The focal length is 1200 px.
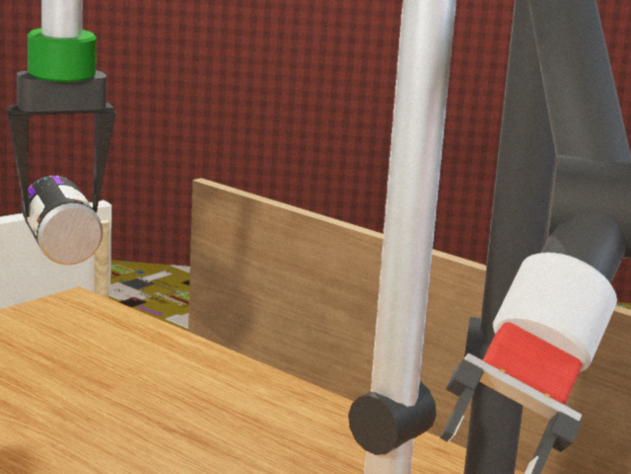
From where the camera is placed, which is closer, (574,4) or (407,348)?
(574,4)

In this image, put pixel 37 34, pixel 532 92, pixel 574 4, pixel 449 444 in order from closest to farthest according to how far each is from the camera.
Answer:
pixel 574 4, pixel 532 92, pixel 37 34, pixel 449 444

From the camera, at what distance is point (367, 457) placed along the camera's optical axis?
113.3cm

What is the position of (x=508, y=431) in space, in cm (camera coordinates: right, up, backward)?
(20.0, -20.1, -124.4)

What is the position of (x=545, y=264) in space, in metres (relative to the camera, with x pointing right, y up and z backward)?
(0.160, -0.019, -0.834)

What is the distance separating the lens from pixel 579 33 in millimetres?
956

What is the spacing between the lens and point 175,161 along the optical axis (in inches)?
165.45

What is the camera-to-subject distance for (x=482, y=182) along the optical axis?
4.147m

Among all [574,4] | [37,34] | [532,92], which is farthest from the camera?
[37,34]

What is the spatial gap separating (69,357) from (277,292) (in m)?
0.444

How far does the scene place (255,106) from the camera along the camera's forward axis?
13.523ft

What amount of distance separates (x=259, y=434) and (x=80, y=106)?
0.453 metres

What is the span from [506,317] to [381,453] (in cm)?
32.0

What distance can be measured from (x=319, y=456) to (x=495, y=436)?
0.856 ft

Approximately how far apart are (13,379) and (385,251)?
70.1 centimetres

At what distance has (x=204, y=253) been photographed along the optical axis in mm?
2083

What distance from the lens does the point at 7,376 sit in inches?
62.10

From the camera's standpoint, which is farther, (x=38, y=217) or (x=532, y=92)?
(x=38, y=217)

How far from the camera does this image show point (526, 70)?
1075 millimetres

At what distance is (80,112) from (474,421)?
1.816 feet

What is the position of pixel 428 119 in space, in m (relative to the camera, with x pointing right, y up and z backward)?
(0.096, 0.099, -1.019)

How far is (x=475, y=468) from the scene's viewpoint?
1.264 metres

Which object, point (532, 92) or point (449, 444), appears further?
point (449, 444)
